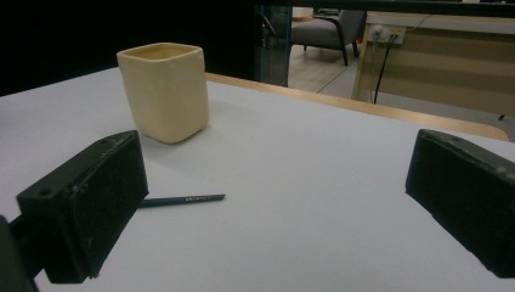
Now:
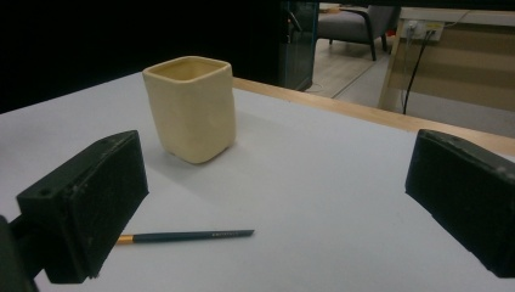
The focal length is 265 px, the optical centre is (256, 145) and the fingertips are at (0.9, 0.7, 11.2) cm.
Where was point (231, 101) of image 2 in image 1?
[203, 84]
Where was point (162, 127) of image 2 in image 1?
[136, 108]
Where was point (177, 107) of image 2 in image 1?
[151, 85]
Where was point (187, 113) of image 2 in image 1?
[161, 91]
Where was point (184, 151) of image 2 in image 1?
[158, 132]
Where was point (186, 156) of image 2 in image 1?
[160, 136]
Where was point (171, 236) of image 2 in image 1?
[147, 202]
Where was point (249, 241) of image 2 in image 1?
[220, 204]
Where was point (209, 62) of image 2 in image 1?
[182, 48]
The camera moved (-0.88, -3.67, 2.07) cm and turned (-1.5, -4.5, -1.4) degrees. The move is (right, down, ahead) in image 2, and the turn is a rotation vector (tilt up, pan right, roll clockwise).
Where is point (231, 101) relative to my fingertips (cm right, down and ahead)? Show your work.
Match in image 1: (203, 84)
Lens distortion: small
Without the rotation = (203, 84) rotated by (1.5, 4.5, 1.4) degrees = (226, 76)
Parallax in y = 76 - 101 = -25 px
Pixels from centre = 76 - 145 = -69 px
Depth = (focal length * move down - pixels from centre * move ahead) / parallax = (265 * (-3.67) - (-69) * 2.07) / (-25) = (-972.55 - (-142.83)) / (-25) = -829.72 / (-25) = 33.2 cm
Right of the camera = (x - centre x) * depth / focal length = (231 - 256) * 33.2 / 265 = -3.1 cm
Down from the camera = (y - centre y) * depth / focal length = (101 - 145) * 33.2 / 265 = -5.5 cm
Offset = (right, down, depth) - fingertips = (-3.1, -5.5, 33.2) - (0.9, 0.7, 11.2) = (-4.0, -6.2, 22.0) cm
Between the fingers? no
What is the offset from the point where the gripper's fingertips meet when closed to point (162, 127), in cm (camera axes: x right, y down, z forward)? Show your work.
Match in image 1: (136, 108)
Lens distortion: small
Without the rotation = (136, 108) rotated by (1.5, 4.5, 1.4) degrees = (161, 100)
Parallax in y = 100 - 127 = -27 px
Pixels from centre = 100 - 145 = -45 px
Depth = (focal length * move down - pixels from centre * move ahead) / parallax = (265 * (-3.67) - (-45) * 2.07) / (-27) = (-972.55 - (-93.15)) / (-27) = -879.4 / (-27) = 32.6 cm
Right of the camera ≈ -11.7 cm
Down from the camera ≈ -2.3 cm
Offset = (right, down, depth) - fingertips = (-11.7, -2.3, 32.6) - (0.9, 0.7, 11.2) = (-12.6, -3.0, 21.4) cm
Between the fingers? no
